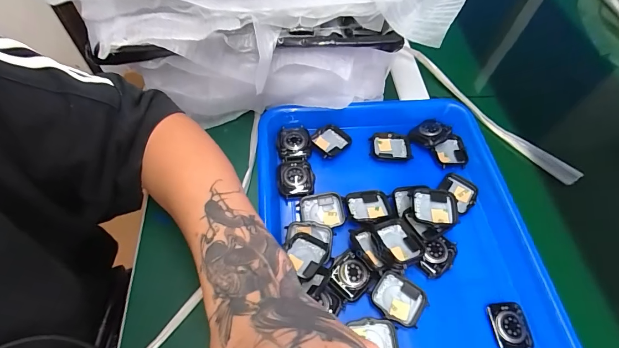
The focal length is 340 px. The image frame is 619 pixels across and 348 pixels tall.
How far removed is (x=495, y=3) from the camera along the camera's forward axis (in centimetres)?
77.2

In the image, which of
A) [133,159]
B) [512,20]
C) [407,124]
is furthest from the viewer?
[512,20]

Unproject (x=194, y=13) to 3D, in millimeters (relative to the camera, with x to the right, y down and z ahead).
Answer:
(-106, -147, 310)

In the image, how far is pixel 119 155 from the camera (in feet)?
0.922

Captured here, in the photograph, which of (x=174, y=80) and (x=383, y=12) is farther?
(x=174, y=80)

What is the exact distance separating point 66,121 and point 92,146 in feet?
0.082

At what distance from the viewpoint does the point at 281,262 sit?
200 millimetres

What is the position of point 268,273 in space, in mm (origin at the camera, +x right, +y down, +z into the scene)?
(-23, 56, 189)

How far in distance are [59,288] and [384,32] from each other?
36.8 centimetres

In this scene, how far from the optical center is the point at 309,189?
0.357 m

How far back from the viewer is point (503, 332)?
288mm

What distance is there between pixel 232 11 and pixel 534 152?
1.212ft

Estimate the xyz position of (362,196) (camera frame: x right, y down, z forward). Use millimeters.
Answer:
(56, 24, 357)

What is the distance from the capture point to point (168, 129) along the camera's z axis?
0.932 feet

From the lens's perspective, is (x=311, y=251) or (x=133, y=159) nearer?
(x=133, y=159)

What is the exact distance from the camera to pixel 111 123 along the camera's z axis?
0.267 m

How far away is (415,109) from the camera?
408 millimetres

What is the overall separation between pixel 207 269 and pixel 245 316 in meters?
0.042

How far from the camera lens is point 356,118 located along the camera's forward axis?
1.328 feet

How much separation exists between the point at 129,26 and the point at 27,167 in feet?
0.476

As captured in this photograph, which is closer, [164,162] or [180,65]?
[164,162]

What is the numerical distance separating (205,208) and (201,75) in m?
0.173

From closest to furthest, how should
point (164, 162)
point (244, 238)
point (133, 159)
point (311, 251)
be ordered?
point (244, 238), point (164, 162), point (133, 159), point (311, 251)
